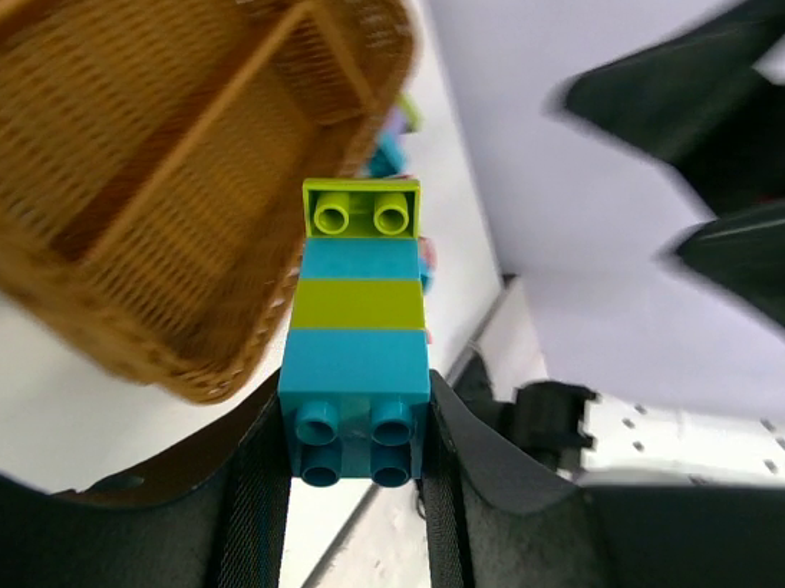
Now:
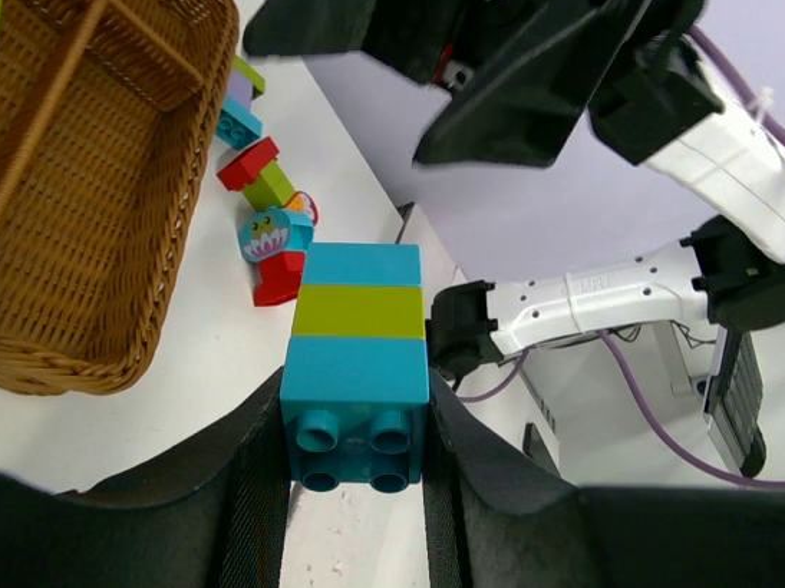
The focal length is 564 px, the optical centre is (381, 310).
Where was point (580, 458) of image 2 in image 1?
hidden
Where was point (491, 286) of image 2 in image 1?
[593, 395]
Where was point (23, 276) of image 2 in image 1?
[147, 253]
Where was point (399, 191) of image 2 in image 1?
[510, 262]
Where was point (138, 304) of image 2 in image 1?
[249, 315]
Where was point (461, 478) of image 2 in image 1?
on the gripper
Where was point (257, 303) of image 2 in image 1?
hidden
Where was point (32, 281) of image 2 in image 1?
[154, 261]
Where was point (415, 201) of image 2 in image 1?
[518, 275]
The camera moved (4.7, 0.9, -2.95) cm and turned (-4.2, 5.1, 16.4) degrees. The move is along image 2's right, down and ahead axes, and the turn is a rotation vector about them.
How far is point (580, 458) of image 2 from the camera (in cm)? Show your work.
In image 1: hidden, so can't triangulate
Estimated depth ≈ 126.9 cm
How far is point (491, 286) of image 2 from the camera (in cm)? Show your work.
In image 1: (593, 395)
Lens distortion: small
With the camera's turn undone = (593, 395) rotated by (4.2, -5.1, -16.4) degrees = (546, 298)
Parallax in x = 546 − 491 = 55 px
Pixels from centre = 546 − 381 = 165 px
Depth = (focal length × move right − pixels from centre × move ahead) ÷ parallax = (564 × 4.7 − 165 × (-2.95)) ÷ 55 = (2650.8 − (-486.75)) ÷ 55 = 3137.55 ÷ 55 = 57.0 cm
